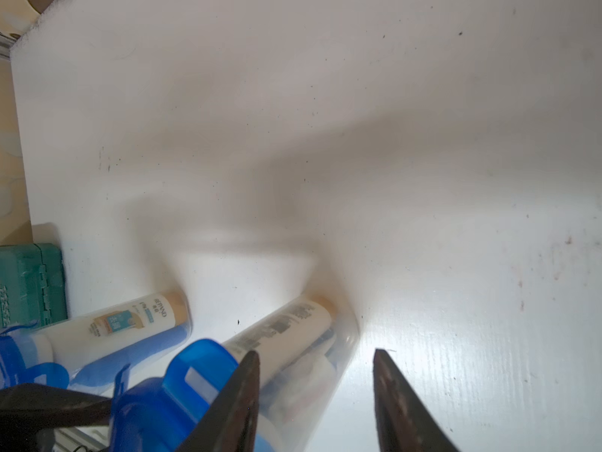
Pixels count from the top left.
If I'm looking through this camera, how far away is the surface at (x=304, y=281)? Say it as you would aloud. twenty-four centimetres
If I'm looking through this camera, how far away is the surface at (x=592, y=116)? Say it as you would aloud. fourteen centimetres
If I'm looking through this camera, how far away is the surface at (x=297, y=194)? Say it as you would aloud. twenty-three centimetres
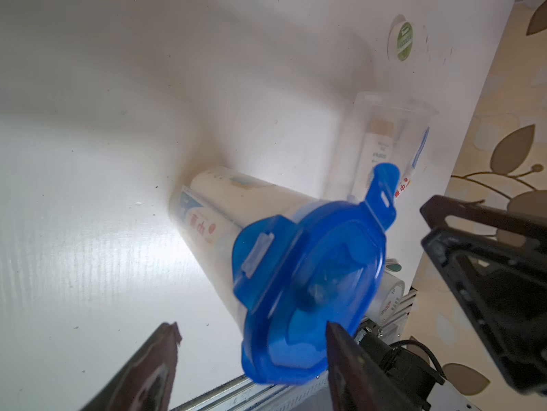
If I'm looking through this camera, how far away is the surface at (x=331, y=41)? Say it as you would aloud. twenty-five centimetres
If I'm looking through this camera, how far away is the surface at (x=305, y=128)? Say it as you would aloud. twenty-six centimetres
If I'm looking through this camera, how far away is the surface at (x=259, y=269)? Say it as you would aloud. nine centimetres
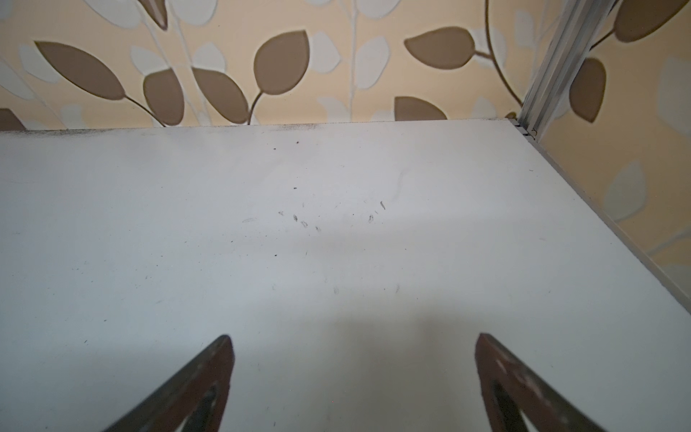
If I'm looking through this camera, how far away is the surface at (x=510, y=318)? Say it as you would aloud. nineteen centimetres
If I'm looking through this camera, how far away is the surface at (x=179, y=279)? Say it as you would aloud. twenty-three centimetres
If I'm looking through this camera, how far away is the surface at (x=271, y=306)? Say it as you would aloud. twenty centimetres
